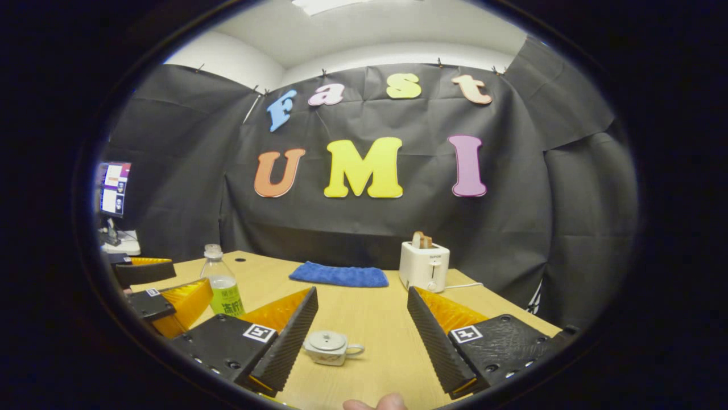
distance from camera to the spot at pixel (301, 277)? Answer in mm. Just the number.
586
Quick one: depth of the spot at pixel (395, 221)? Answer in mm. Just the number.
756
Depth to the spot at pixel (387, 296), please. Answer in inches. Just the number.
19.8
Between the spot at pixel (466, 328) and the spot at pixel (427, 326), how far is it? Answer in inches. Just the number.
1.3
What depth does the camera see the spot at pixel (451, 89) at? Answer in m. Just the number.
0.711
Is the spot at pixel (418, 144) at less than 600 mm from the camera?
no
